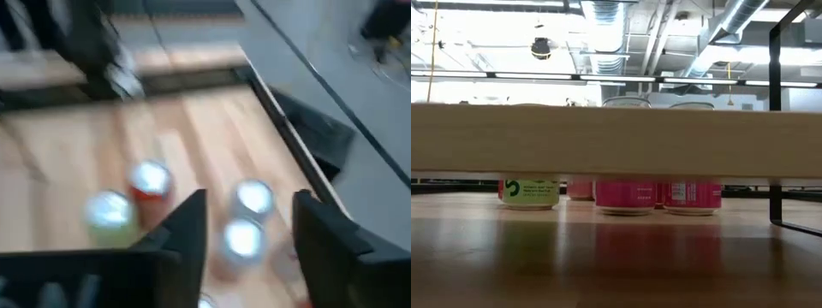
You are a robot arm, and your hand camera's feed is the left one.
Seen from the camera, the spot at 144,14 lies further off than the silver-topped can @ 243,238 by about 2011 mm.
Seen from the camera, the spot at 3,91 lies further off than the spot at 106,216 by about 174 mm.
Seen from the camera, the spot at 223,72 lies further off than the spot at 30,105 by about 160 mm.
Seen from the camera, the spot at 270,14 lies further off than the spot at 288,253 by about 2353 mm.
